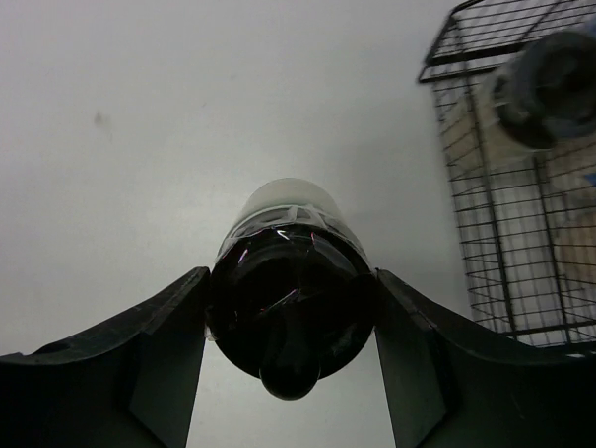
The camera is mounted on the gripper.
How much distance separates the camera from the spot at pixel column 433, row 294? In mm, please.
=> Depth: 356 millimetres.
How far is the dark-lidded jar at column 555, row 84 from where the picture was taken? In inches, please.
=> 8 inches.
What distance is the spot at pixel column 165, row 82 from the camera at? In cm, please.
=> 38 centimetres, roughly.
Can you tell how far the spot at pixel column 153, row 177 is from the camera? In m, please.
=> 0.38 metres, roughly.
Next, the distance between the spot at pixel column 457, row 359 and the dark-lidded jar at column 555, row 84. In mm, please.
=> Just about 205 millimetres.
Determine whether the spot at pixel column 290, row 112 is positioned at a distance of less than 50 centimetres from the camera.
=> yes
